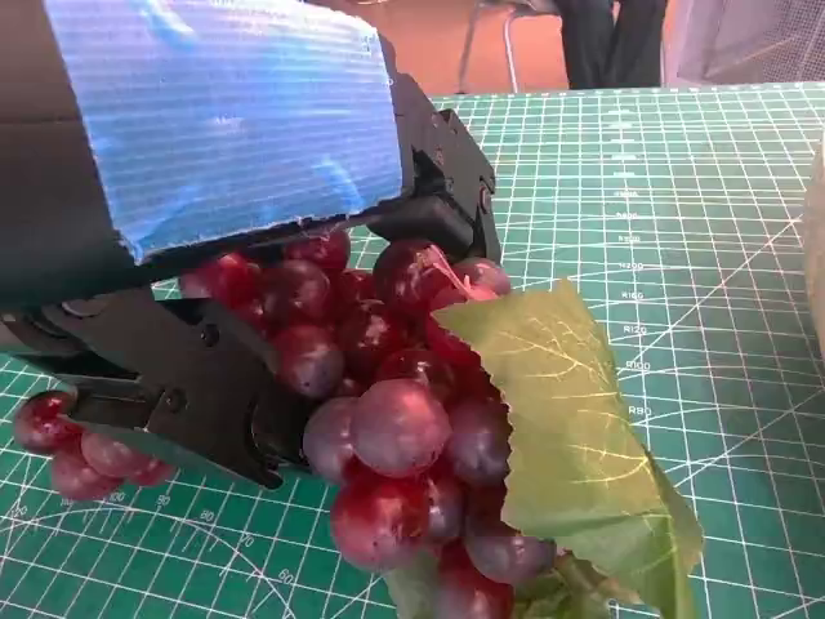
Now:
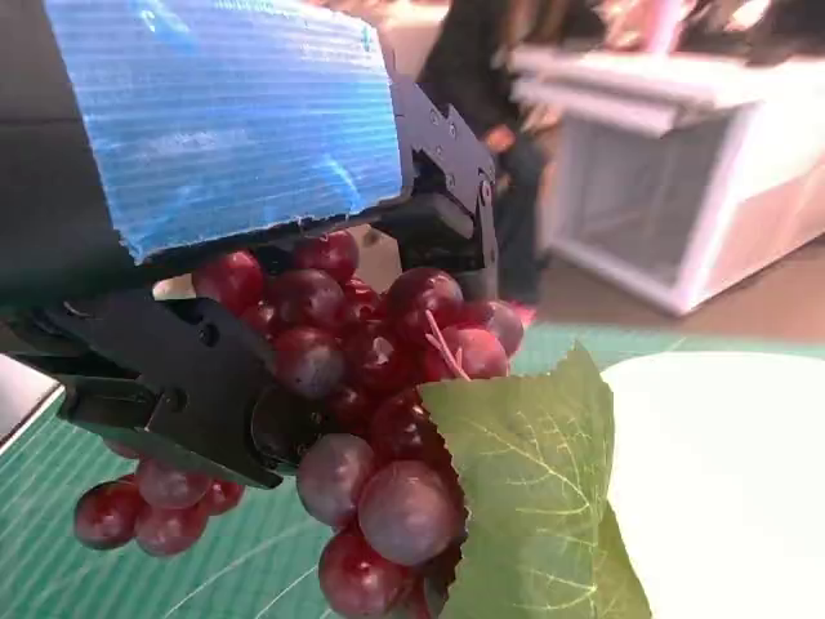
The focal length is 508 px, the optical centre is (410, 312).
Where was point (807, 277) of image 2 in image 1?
out of view
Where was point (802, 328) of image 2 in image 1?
out of view
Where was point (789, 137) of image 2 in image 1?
out of view
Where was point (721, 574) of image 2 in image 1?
out of view
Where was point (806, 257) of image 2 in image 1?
out of view
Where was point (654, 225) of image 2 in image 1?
out of view
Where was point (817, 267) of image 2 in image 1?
out of view
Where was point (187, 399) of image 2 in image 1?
on the gripper
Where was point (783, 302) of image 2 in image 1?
out of view
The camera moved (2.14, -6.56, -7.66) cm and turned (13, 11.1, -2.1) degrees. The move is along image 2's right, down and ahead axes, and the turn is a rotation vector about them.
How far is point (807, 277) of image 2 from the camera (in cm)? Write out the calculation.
In image 1: out of view, so can't triangulate
Depth by eye ~ 204.3 cm
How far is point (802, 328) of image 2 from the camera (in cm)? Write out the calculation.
In image 1: out of view, so can't triangulate
Depth by eye ~ 174.5 cm
